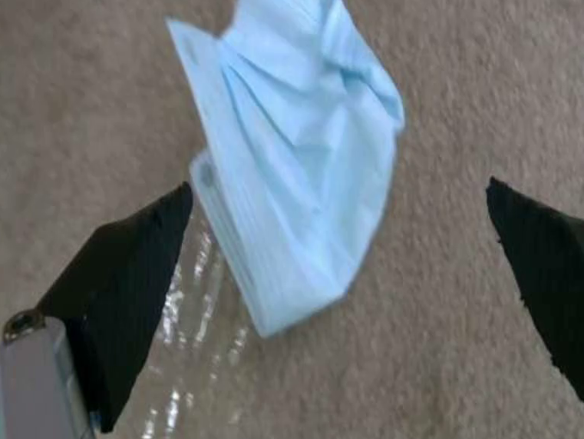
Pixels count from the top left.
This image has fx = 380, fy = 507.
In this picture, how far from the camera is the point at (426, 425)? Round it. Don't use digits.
Fifteen centimetres
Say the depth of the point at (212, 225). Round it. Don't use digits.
Sixteen centimetres
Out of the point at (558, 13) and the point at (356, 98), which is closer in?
The point at (356, 98)
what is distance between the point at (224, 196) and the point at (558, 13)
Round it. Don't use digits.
Seventeen centimetres
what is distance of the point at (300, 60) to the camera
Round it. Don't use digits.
Sixteen centimetres
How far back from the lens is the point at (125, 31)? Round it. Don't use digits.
Seventeen centimetres
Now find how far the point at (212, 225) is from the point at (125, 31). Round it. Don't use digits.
Eight centimetres
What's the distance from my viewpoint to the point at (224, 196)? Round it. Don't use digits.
Fifteen centimetres
